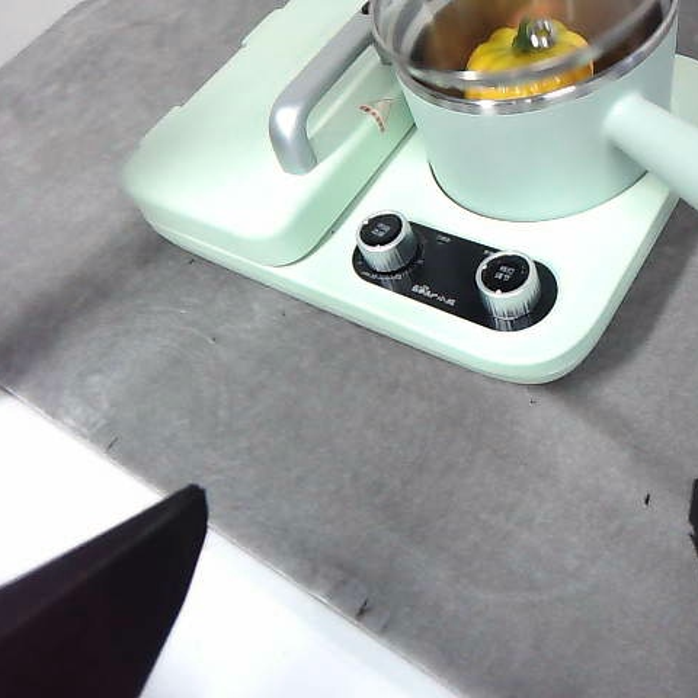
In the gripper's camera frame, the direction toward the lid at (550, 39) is up.
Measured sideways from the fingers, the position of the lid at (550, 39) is 59 millimetres to the right.
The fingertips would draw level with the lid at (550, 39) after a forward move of 315 millimetres.
